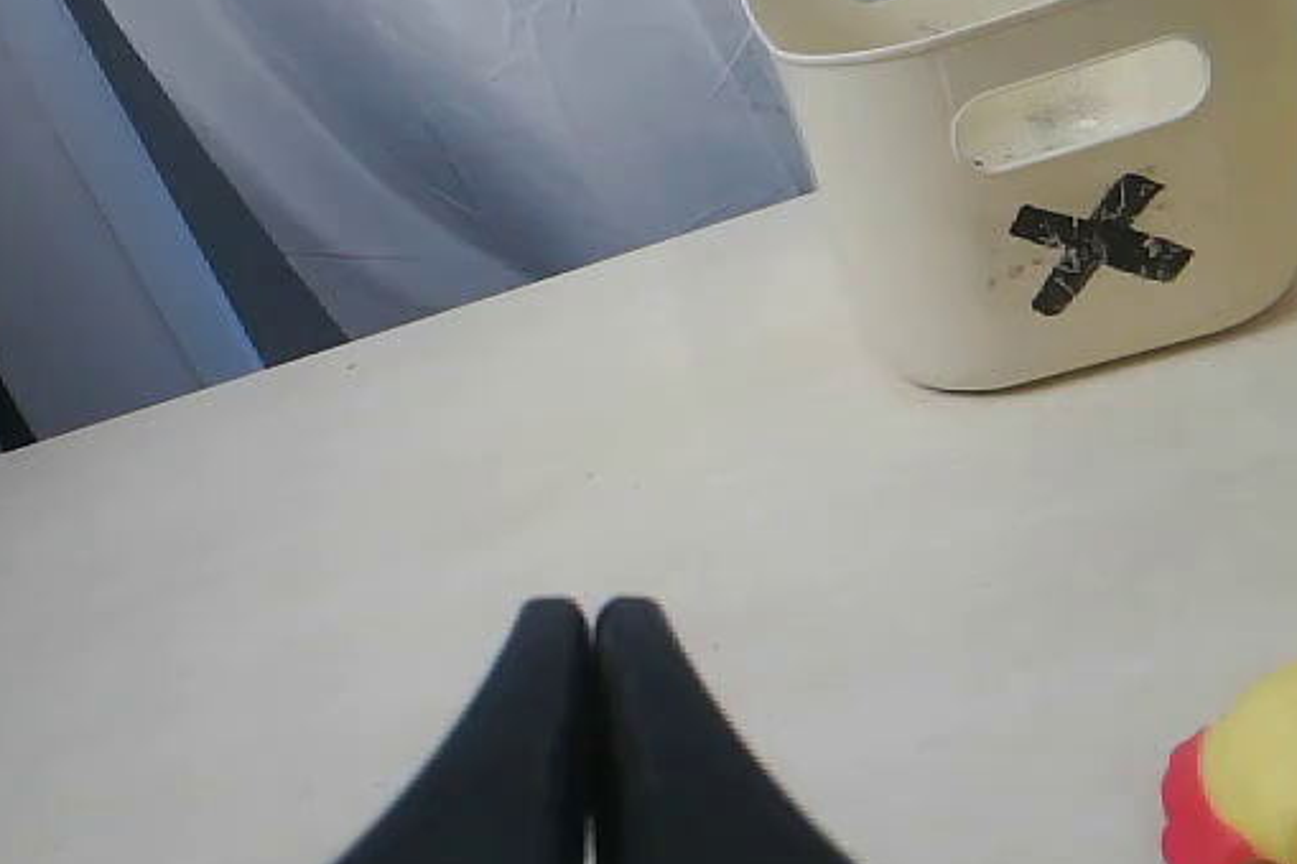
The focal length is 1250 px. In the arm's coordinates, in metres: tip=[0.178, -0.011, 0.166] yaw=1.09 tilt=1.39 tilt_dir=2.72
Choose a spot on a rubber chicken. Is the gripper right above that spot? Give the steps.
Rubber chicken: pixel (1288, 783)
Going straight down, the gripper lands: below the picture
Offset right in the picture ≈ 0.103 m
Offset up in the picture ≈ 0.096 m
Picture right, in the arm's axes = (cos(yaw), sin(yaw)) = (cos(1.09), sin(1.09)) = (0.462, 0.887)
Picture up, in the arm's axes = (-sin(yaw), cos(yaw)) = (-0.887, 0.462)
Move = offset right × picture right + offset up × picture up = 0.103 × (0.462, 0.887) + 0.096 × (-0.887, 0.462) = (-0.038, 0.136) m
Target = tip + move = (0.178, -0.011) + (-0.038, 0.136) = (0.140, 0.125) m
Distance to move = √((-0.038)² + 0.136²) = 0.141 m
Lined up (within 0.02 m)? 0.141 ≥ 0.02, so no
